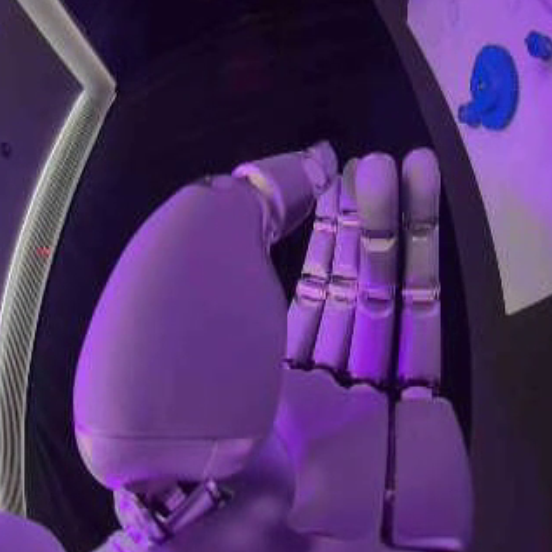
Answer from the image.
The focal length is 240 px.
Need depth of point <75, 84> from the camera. 105.0 centimeters.
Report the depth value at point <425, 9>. 20.1 centimeters.
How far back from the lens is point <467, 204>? 23.5 centimeters.
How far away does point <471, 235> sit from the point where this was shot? 23.4 centimeters.
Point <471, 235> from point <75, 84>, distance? 209.6 centimeters.
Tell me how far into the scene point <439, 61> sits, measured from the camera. 21.4 centimeters.
